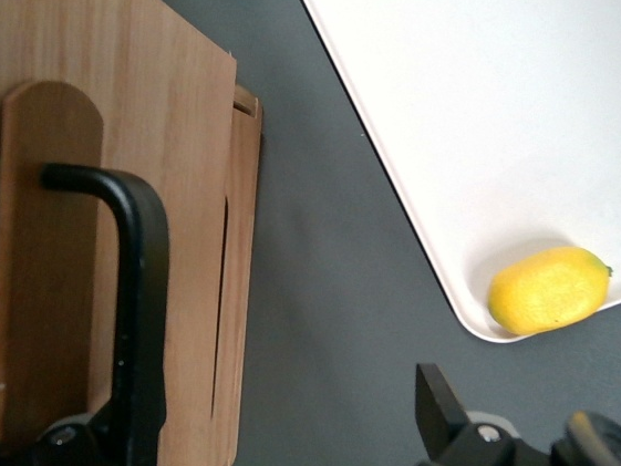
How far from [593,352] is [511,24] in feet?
0.852

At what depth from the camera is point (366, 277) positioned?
1.223 ft

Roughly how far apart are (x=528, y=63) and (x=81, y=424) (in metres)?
0.357

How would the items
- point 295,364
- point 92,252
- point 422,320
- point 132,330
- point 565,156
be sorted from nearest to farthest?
point 132,330 < point 92,252 < point 565,156 < point 422,320 < point 295,364

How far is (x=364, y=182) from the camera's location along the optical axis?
367mm

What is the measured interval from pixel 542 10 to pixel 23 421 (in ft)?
1.281

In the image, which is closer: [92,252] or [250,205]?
[92,252]

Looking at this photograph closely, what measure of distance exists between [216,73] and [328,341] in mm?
253

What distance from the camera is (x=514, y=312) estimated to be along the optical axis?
29.7 cm

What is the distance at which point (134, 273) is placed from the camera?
0.109m

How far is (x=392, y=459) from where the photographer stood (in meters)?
0.376

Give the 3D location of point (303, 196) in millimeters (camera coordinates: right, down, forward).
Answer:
(-6, -33, 385)

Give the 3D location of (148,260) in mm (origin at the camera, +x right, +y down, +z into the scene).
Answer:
(-42, 7, 112)

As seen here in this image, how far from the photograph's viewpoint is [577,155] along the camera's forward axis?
1.035 feet

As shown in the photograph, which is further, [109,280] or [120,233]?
[109,280]

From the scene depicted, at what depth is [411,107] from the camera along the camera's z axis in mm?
347

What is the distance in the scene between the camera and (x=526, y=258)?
0.330 metres

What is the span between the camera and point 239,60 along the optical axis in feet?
1.290

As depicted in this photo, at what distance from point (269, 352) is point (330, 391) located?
67 millimetres

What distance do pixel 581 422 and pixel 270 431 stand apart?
1.184 ft

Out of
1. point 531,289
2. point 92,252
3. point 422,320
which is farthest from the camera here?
point 422,320

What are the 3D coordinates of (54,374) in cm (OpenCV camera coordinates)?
(-7.8, 4.3, 13.0)

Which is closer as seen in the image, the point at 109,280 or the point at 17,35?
the point at 17,35
